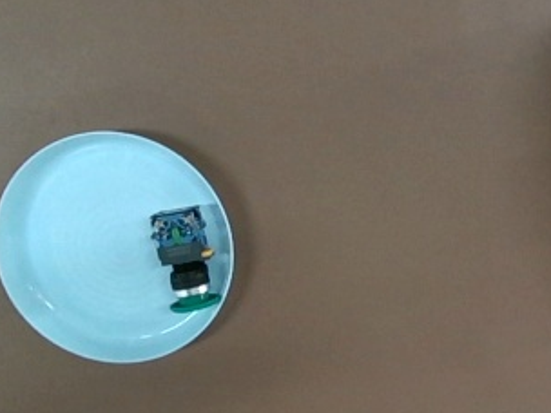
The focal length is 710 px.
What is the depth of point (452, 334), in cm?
57.9
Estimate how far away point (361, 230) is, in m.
0.560
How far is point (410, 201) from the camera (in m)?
0.556
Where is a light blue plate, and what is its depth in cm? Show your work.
Pixel: (84, 276)
Edges: (113, 133), (113, 361)
Size in pixels = 361 - 133 = 228 px
Real size ≈ 18.2 cm
Distance from the camera = focal length · real size / size in pixels = 710 · 18.2 / 228 = 56.7 cm
